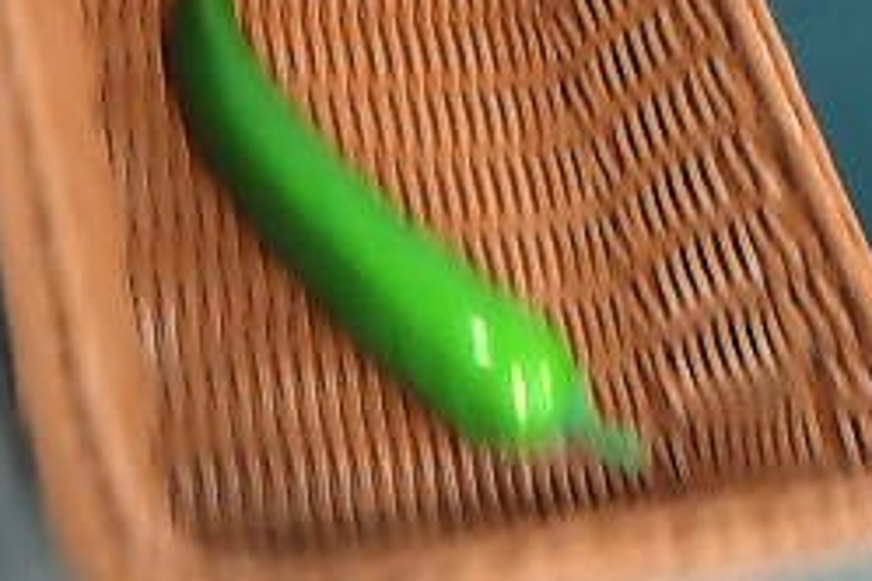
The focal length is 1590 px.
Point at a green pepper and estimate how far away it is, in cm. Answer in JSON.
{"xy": [372, 243], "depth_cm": 35.8}
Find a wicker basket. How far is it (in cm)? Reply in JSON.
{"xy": [5, 173], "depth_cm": 31.1}
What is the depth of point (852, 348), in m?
0.371
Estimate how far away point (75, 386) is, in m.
0.296
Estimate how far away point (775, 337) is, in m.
0.385
